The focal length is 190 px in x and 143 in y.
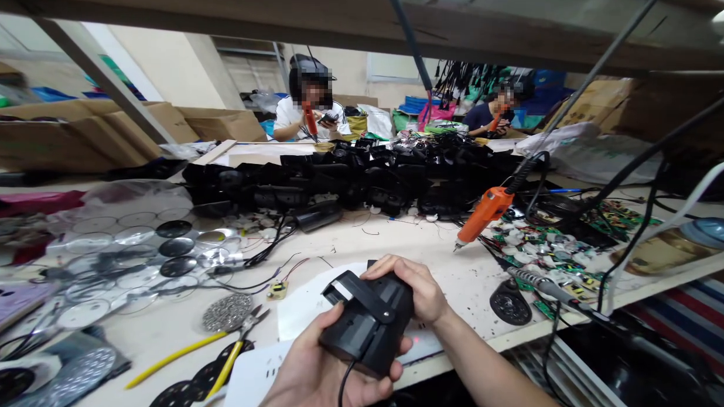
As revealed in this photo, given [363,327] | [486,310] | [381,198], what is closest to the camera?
[363,327]

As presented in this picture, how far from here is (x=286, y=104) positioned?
1.163 metres

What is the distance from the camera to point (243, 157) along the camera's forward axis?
95.2 cm

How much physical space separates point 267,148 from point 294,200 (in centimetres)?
72.3

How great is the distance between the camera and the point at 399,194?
55.4 centimetres

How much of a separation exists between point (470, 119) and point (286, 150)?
4.731ft

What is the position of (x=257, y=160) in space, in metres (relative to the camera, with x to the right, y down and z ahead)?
(-0.451, -0.254, 0.902)

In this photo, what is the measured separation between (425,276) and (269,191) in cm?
45.2

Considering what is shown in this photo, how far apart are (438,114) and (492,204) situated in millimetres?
2477

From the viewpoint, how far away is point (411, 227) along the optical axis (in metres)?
0.500

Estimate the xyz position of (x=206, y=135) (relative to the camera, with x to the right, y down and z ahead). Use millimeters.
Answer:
(-762, -454, 1062)

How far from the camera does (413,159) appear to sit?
772mm

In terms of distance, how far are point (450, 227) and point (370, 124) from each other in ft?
8.515

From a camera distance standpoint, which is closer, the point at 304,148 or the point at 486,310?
the point at 486,310

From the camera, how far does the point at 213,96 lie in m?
1.365

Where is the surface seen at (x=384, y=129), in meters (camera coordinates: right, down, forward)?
(0.324, -1.361, 2.556)

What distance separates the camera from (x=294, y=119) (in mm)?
1177

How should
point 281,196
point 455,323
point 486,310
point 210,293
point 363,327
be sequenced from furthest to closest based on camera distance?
point 281,196 > point 210,293 > point 486,310 > point 455,323 > point 363,327

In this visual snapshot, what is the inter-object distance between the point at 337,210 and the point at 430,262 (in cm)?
28.1

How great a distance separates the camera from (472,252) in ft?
1.369

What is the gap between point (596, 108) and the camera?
84.7 centimetres

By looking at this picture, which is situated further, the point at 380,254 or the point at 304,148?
the point at 304,148
